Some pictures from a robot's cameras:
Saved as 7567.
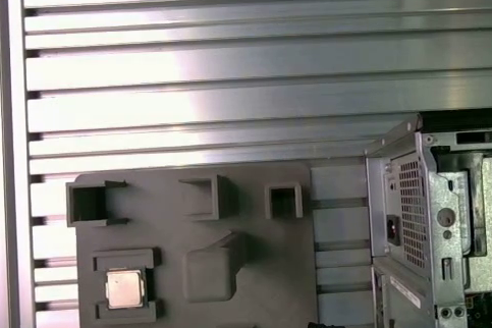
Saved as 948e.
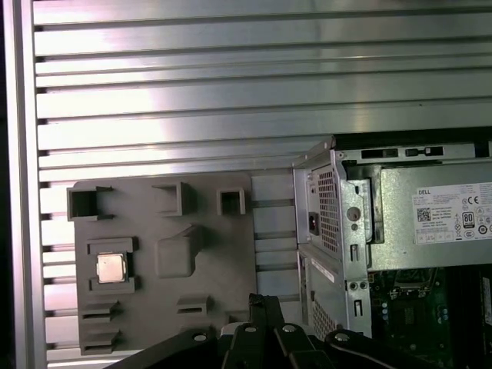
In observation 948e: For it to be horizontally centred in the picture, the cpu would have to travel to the right.
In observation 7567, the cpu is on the left.
